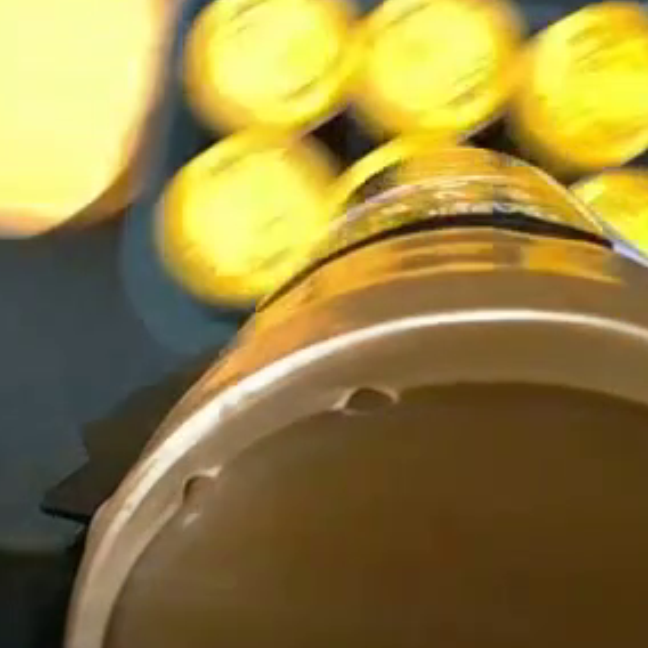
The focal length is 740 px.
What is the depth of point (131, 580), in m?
0.060
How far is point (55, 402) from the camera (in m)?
0.333
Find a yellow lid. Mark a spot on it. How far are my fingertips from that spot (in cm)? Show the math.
Where the fingertips would meet: pixel (458, 385), depth: about 11.0 cm
Yellow lid: pixel (270, 44), depth: about 23.6 cm
Ahead = object depth - fingertip depth = 23.6 - 11.0 = 12.6 cm
Right of the fingertips: about -4.8 cm
Down from the fingertips: about -8.6 cm
Straight-line distance = sqrt(ahead^2 + right^2 + down^2) = sqrt(12.6^2 + (-4.8)^2 + (-8.6)^2) = 16.0 cm
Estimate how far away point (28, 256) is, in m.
0.339
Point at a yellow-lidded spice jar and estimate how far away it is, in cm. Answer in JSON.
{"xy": [640, 201], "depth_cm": 23.2}
